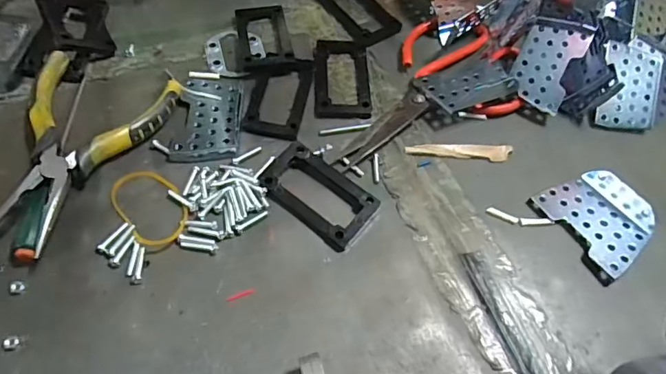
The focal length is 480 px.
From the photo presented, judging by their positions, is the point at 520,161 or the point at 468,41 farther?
the point at 468,41

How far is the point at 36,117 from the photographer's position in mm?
313

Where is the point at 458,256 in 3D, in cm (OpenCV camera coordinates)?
(8.0, 4.5, 30.8)

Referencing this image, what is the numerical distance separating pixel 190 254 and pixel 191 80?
143 millimetres

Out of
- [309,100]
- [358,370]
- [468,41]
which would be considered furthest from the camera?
[468,41]

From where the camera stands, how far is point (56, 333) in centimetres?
26.5

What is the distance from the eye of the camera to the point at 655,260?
320mm

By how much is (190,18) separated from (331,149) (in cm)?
18.1

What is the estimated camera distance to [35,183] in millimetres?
291

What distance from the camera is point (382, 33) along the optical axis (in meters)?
0.410

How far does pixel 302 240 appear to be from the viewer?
1.002 ft

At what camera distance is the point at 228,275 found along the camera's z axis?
291mm

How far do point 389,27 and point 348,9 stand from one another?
0.043m

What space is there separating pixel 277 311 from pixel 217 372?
0.150ft

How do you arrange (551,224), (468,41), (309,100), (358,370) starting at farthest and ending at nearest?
(468,41), (309,100), (551,224), (358,370)

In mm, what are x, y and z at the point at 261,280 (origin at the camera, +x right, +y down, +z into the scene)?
(-43, 57, 290)

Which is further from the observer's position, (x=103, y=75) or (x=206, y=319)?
(x=103, y=75)

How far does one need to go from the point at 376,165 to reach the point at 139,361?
19.1 cm

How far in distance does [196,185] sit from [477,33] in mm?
274

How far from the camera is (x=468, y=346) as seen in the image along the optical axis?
0.279 m

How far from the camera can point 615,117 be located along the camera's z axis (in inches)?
14.73

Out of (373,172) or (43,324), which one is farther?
(373,172)

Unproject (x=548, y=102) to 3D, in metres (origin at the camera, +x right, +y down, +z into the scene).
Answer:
(0.166, -0.065, 0.371)
